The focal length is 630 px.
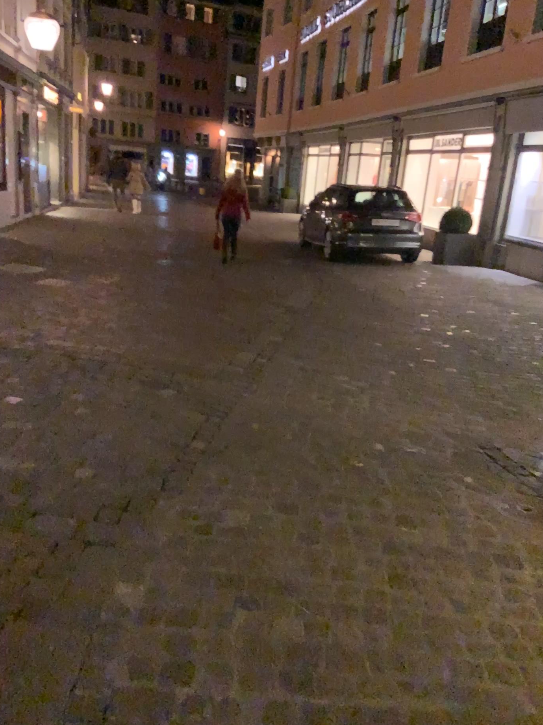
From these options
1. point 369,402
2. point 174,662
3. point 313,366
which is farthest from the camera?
point 313,366

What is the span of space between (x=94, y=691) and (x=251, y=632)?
1.57 feet

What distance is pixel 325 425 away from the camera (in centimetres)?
361

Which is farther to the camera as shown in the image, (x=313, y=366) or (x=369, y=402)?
(x=313, y=366)

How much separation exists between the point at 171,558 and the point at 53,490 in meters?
0.70

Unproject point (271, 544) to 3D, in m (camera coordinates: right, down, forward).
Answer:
(0.00, 0.70, 2.44)

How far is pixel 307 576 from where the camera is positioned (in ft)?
7.35

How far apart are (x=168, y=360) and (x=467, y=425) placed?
217 centimetres

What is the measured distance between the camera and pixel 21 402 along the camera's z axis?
3.57m

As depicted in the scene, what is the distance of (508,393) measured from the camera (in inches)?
174

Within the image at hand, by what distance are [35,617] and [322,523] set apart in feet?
3.73

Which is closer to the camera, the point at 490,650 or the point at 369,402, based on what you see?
the point at 490,650

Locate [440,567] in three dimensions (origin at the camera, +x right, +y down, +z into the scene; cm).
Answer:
(62, 75, 232)

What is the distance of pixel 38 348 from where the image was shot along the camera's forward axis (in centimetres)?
461

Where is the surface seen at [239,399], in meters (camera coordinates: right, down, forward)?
(-0.20, 0.23, 3.98)

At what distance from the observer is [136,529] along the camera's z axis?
2.49 m

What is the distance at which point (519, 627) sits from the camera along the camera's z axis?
6.67ft

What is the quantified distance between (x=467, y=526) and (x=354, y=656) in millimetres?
946

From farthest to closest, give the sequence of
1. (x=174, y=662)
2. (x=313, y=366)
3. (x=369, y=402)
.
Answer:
(x=313, y=366) > (x=369, y=402) > (x=174, y=662)

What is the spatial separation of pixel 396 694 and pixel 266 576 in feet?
2.07

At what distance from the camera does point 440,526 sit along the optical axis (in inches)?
102

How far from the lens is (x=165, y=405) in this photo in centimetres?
378
